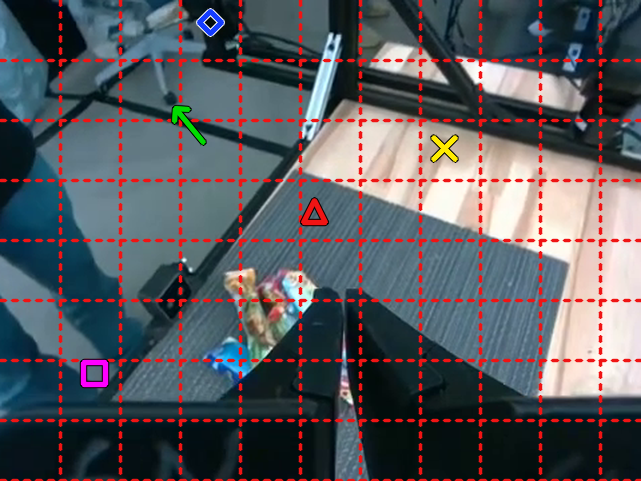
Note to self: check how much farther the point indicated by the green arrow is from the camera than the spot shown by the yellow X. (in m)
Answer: 1.50
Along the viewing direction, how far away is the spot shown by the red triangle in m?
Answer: 0.56
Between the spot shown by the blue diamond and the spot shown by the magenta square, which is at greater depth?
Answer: spot shown by the magenta square
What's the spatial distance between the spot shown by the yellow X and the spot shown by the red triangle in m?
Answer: 0.21
